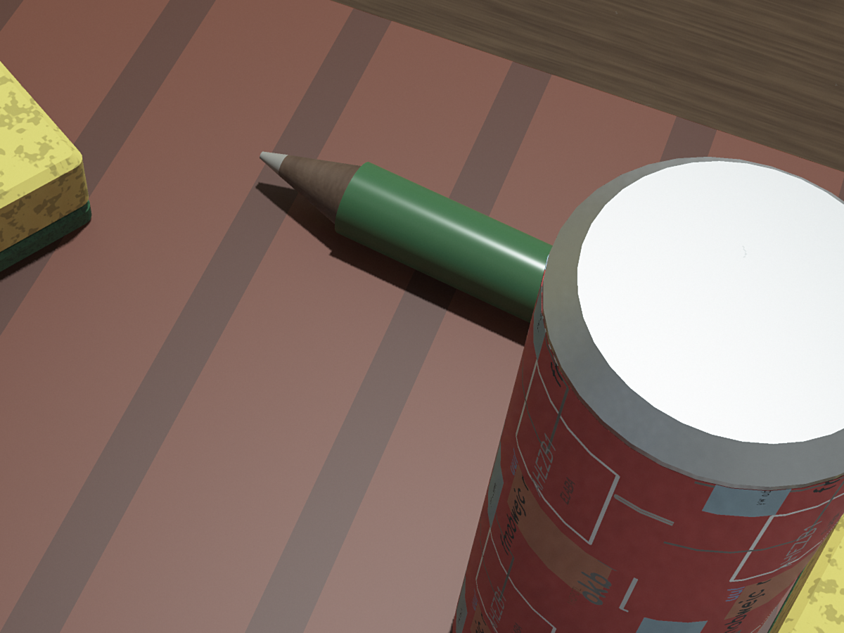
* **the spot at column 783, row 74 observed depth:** 126.0 centimetres
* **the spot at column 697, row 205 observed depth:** 20.9 centimetres
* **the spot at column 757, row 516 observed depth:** 19.8 centimetres
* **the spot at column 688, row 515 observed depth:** 19.9 centimetres
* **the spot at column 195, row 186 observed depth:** 37.1 centimetres
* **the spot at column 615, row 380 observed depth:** 19.3 centimetres
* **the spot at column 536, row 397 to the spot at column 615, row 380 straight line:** 2.0 centimetres
